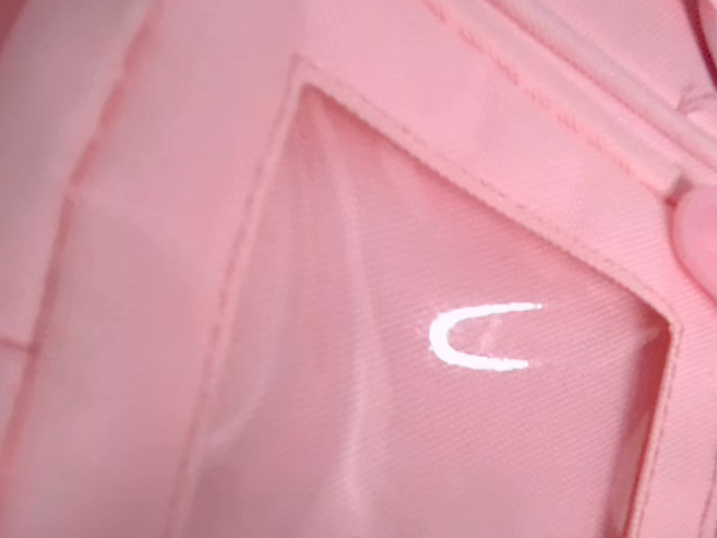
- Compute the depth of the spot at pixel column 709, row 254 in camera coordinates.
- 12 cm
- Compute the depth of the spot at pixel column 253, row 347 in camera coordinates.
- 9 cm
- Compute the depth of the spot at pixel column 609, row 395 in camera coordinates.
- 11 cm
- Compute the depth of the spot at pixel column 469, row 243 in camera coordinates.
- 11 cm
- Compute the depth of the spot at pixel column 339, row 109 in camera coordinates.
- 10 cm
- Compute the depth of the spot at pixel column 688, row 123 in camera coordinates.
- 13 cm
